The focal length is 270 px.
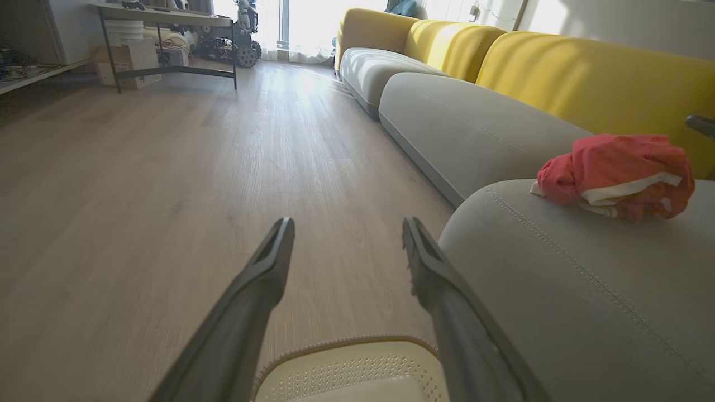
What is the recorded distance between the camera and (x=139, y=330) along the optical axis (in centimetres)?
53.1

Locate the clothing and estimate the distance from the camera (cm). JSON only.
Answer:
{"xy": [614, 167], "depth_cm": 39.0}

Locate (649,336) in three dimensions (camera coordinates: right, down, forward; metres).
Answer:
(0.337, 0.164, 0.289)

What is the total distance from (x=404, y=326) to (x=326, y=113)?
5.162ft

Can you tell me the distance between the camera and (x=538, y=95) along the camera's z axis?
4.213 feet

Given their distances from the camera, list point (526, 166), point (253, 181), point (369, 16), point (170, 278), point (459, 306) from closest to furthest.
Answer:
point (459, 306) → point (170, 278) → point (526, 166) → point (253, 181) → point (369, 16)

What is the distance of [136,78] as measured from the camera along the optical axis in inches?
68.79

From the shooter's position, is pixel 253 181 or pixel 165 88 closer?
pixel 253 181

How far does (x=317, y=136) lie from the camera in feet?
4.987

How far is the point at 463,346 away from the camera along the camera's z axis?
6.3 centimetres

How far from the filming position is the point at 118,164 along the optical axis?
1014 millimetres

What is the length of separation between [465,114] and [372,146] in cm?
60.4

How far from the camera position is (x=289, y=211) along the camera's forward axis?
0.925 metres

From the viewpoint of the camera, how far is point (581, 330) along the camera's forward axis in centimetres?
33.8

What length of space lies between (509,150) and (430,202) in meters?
0.381

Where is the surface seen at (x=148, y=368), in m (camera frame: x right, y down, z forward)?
(-0.374, 0.319, 0.477)

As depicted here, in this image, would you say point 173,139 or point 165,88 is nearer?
point 173,139

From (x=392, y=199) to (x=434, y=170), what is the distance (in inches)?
8.80
